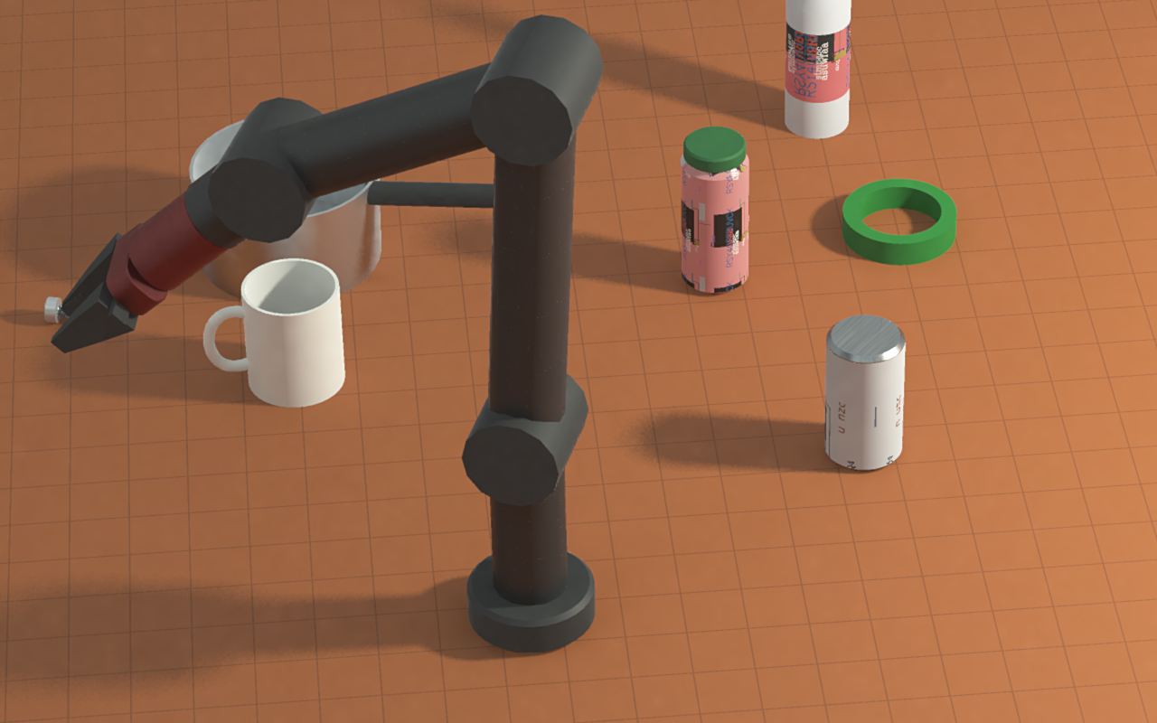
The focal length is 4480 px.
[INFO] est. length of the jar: 0.5 feet
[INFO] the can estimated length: 0.4 feet
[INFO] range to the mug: 12.6 feet
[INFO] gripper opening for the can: 0.2 feet
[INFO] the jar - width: 0.2 feet
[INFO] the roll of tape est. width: 0.3 feet
